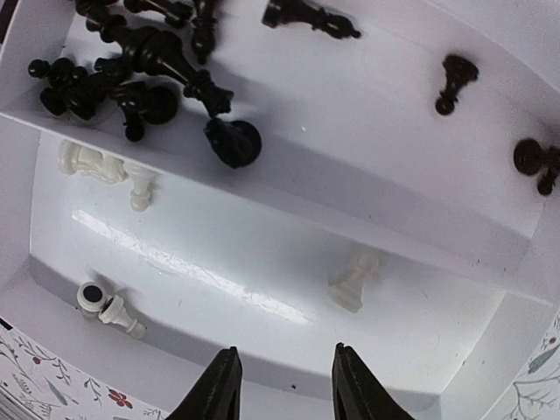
**Question:** At what distance from the camera does pixel 474,73 appear?
**Answer:** That's 0.092 m.

**Question:** depth from camera for pixel 428,280
**Answer:** Somewhere near 0.122 m.

**Question:** How far from pixel 428,280 is pixel 283,161?
**Answer:** That's roughly 0.083 m.

**Question:** Taking 0.04 m as the threshold, is pixel 211,39 beyond it from the camera?
**Answer:** Yes.

**Question:** distance from camera to pixel 228,39?
**Answer:** Around 0.104 m.

**Question:** How much distance separates the camera from pixel 53,247?
**Answer:** About 0.127 m from the camera.

